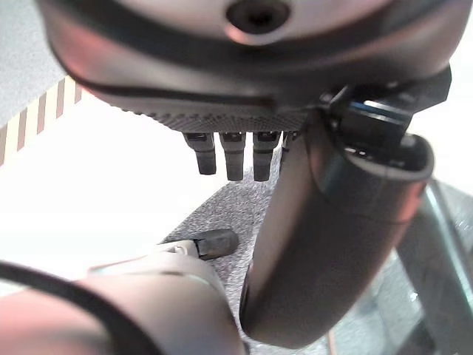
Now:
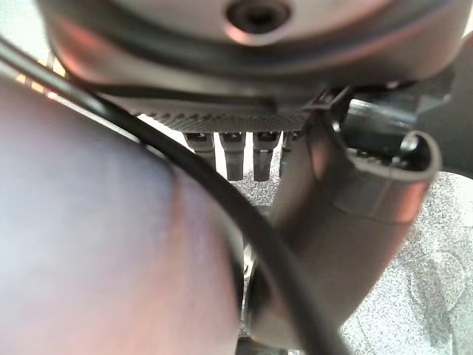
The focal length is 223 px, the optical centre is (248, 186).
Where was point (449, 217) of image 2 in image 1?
hidden
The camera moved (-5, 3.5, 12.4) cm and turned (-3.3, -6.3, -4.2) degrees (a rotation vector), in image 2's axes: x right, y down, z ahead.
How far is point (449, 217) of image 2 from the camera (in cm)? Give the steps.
Same point in image 1: hidden, so can't triangulate
Depth ≈ 53.4 cm
